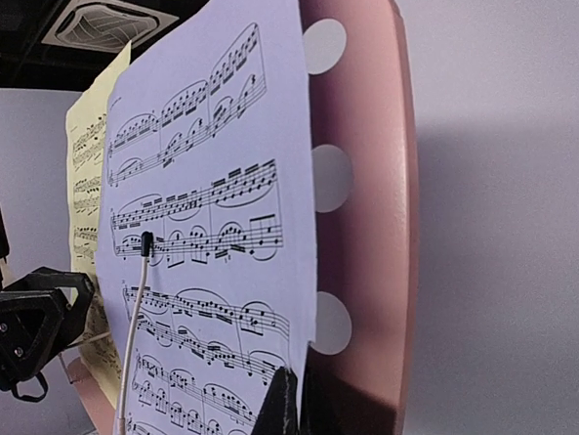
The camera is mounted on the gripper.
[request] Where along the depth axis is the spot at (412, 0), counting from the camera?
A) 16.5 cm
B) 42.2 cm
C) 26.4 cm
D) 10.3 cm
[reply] B
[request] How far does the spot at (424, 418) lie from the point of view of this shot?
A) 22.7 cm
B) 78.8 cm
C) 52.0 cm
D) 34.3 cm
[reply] C
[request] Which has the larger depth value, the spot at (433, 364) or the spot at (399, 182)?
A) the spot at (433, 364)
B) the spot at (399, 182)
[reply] A
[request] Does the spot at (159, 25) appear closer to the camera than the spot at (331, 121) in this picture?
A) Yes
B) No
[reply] B
